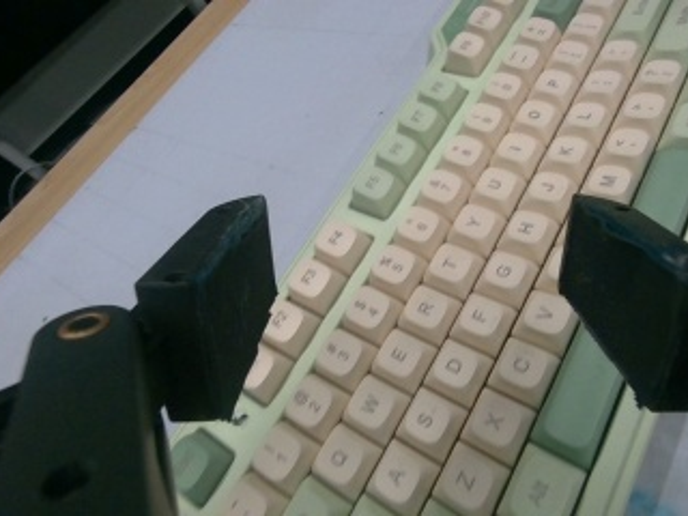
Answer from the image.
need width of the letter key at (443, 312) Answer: 1.7 cm.
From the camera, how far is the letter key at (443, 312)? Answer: 16.2 cm.
